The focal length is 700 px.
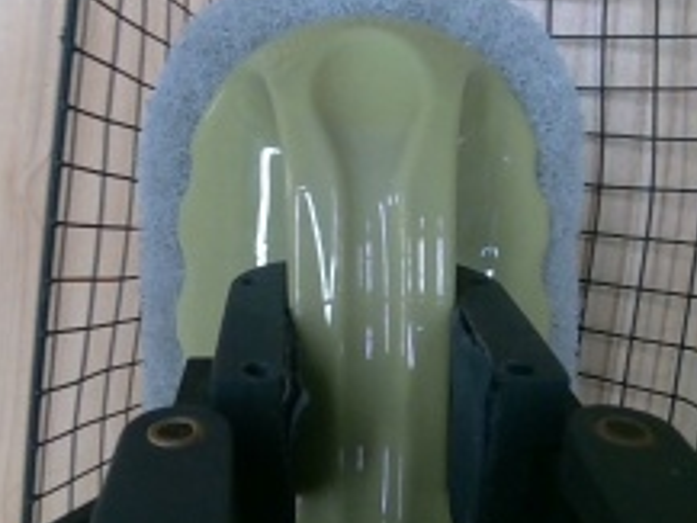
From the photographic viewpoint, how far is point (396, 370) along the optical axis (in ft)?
0.29

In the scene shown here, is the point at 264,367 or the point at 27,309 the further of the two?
the point at 27,309

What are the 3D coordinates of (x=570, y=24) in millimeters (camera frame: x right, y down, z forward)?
(59, -64, 195)

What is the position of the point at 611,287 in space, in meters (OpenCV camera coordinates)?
(0.070, 0.007, 0.193)

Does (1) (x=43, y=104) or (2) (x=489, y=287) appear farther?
(1) (x=43, y=104)

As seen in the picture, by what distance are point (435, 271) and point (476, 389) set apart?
0.052 ft

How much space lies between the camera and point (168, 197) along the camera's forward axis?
0.14 meters

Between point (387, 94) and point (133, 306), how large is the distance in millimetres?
165

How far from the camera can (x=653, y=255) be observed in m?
0.19

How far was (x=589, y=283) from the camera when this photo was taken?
197 mm

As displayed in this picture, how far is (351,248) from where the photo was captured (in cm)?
8.9

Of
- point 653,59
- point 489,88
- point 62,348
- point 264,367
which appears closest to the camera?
point 264,367

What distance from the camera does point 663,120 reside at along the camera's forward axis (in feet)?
0.62

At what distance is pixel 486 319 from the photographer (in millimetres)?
89

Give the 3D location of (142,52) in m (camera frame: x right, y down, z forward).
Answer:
(-0.070, -0.071, 0.233)

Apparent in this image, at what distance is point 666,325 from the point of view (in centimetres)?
19.0

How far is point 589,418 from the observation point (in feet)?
0.25

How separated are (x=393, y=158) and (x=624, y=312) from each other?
12.5 centimetres

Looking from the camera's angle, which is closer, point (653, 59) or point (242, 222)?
point (242, 222)

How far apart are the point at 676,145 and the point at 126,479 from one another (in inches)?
6.65

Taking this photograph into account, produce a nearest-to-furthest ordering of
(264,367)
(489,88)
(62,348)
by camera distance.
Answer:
(264,367) < (489,88) < (62,348)

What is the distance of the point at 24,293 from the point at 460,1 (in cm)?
19.8
